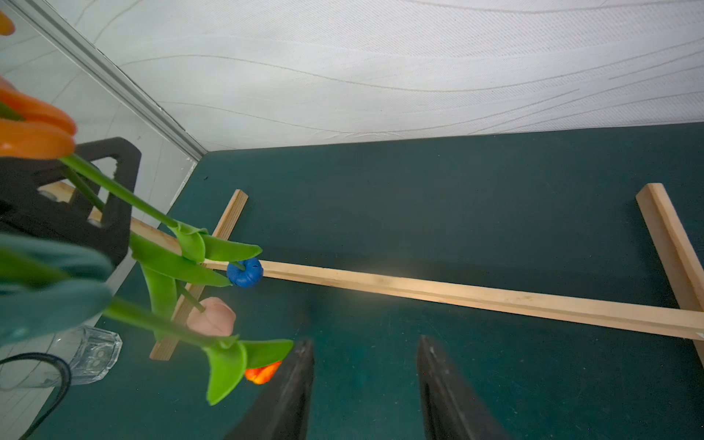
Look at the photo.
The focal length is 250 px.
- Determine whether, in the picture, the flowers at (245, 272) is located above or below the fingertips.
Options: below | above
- above
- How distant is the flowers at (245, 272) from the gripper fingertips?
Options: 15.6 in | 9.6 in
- 9.6 in
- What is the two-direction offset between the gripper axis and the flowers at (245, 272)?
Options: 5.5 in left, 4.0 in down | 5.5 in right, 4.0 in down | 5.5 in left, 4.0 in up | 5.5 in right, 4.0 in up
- 5.5 in left, 4.0 in down
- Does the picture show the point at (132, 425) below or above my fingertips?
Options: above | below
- below
